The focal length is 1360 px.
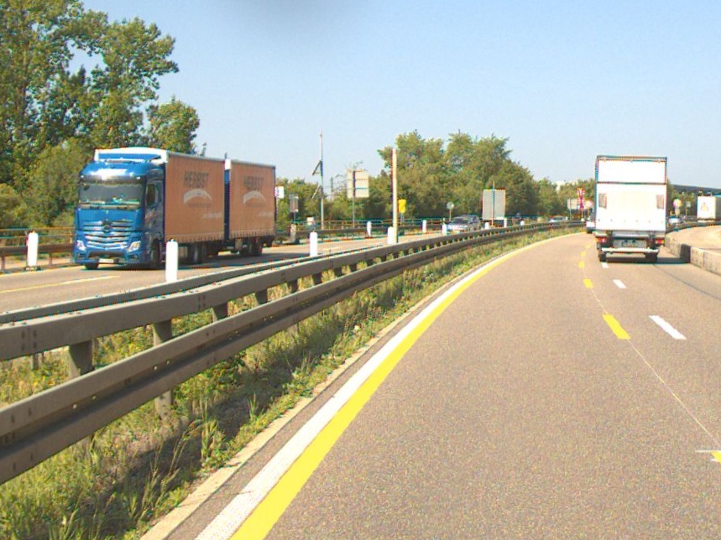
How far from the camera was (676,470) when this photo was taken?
8.19 meters

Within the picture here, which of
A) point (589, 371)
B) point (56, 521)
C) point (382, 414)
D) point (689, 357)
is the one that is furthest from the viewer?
point (689, 357)

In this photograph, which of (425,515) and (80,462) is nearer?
(425,515)

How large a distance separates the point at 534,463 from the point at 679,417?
2354 millimetres

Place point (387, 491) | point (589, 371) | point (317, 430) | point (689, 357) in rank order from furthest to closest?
point (689, 357)
point (589, 371)
point (317, 430)
point (387, 491)

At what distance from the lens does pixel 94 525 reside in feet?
21.4

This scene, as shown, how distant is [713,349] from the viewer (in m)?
16.0

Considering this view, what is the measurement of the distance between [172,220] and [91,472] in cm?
4291

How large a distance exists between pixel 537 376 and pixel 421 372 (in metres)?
1.17

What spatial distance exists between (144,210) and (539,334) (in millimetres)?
31898

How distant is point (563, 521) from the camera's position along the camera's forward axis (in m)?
7.03

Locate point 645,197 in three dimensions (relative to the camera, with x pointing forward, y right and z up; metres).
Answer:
(42.77, 9.09, 2.21)

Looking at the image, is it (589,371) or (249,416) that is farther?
(589,371)

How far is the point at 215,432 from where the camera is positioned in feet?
28.9

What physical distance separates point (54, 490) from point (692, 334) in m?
12.3

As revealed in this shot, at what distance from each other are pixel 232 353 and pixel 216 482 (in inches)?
108

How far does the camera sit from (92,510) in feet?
24.1

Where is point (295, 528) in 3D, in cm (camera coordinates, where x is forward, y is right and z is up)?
(703, -32, -125)

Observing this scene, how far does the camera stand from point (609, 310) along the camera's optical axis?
22800 millimetres

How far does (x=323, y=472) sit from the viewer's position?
27.4 feet

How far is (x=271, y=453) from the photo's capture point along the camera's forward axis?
918 cm

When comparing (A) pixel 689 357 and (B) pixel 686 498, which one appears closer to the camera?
(B) pixel 686 498

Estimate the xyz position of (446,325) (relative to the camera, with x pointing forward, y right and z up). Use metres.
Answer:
(19.62, 1.24, -0.77)
